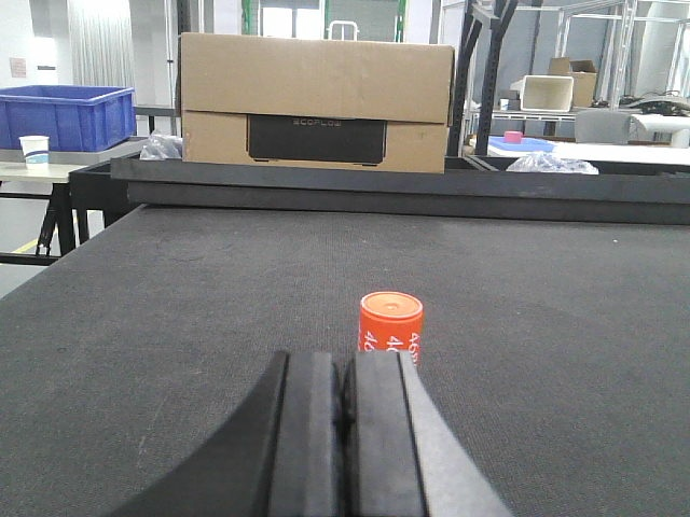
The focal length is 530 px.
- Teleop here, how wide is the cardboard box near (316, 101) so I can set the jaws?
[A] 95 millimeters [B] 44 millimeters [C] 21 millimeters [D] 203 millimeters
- D
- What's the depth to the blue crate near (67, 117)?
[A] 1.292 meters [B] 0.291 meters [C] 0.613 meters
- A
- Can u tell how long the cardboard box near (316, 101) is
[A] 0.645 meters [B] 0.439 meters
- B
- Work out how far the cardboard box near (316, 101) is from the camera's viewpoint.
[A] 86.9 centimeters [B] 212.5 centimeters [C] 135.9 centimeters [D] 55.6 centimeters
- A
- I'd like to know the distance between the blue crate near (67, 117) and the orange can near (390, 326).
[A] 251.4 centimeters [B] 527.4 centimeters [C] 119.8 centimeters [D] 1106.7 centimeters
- C
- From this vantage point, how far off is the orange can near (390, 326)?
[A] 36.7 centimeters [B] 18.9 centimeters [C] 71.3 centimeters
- A
